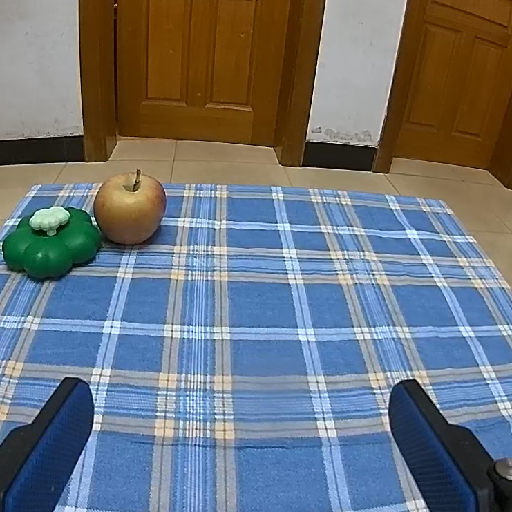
<question>If the green lobed toy were pushed directly toward the centre of the photo, which way would it move in the image, right or left?</question>
<answer>Right.</answer>
<question>If this photo were rotated 90 degrees counterclockwise, would the green lobed toy be below or above the apple?</question>
<answer>Below.</answer>
